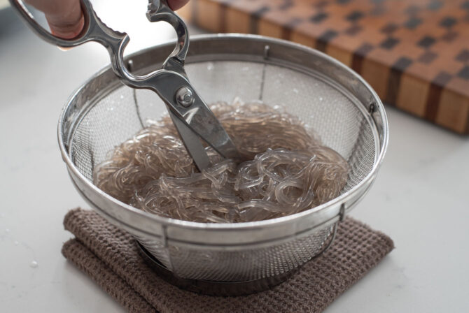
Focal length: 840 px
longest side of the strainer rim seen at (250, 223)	8.1 inches
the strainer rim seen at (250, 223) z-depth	19.9 inches
